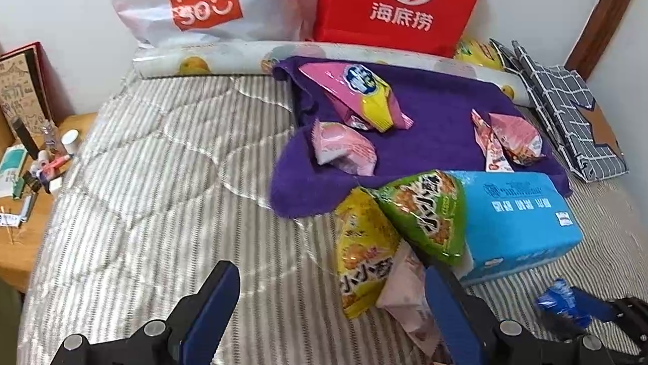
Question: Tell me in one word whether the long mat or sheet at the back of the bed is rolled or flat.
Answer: rolled

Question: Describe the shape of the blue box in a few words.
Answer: a rectangular box

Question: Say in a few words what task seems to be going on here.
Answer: sorting snack packets on a bed

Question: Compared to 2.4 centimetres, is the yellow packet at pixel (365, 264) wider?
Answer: yes

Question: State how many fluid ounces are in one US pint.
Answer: One US pint contains 16 US fluid ounces.

